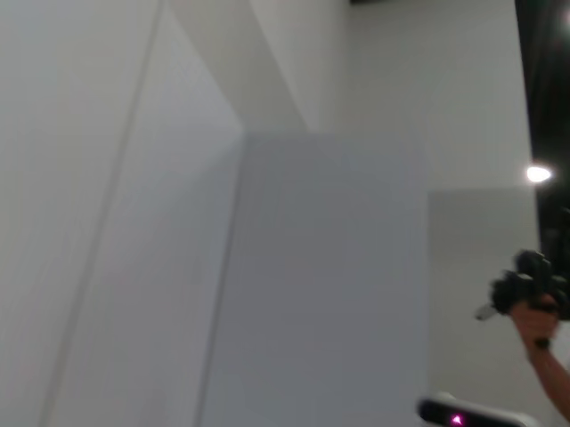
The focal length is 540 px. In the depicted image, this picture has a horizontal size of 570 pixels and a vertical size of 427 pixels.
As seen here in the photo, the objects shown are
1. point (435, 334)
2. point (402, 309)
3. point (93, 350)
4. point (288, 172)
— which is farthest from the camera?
point (435, 334)

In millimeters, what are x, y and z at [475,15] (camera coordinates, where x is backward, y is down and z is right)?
(-2509, -921, 898)

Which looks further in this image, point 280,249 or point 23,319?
point 280,249

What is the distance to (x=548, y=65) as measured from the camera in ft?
13.11

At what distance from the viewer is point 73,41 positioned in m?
0.64

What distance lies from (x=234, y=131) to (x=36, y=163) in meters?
0.59

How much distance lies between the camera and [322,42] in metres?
2.08

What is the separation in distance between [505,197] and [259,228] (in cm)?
135.5

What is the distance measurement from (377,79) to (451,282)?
1.01 metres

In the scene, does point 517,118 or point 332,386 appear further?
point 517,118

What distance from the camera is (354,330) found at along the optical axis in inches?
37.20

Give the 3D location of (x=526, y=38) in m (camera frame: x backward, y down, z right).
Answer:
(-3.801, -1.234, 1.718)

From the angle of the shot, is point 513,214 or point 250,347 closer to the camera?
point 250,347

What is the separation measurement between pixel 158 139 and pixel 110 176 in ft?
0.48

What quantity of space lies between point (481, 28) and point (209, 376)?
215.8 centimetres

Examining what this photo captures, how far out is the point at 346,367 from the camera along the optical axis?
91.9 cm

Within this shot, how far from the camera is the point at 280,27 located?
5.215 ft

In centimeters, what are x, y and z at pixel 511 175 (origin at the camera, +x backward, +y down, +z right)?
(-210.8, -15.6, 89.6)

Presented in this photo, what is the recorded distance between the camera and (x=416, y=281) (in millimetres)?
971

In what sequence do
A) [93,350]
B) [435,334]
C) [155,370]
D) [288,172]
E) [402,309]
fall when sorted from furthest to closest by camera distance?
1. [435,334]
2. [288,172]
3. [402,309]
4. [155,370]
5. [93,350]

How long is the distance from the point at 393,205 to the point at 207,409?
0.50 meters

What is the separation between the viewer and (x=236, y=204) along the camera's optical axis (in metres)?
1.10

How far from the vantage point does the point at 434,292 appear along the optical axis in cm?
199.0
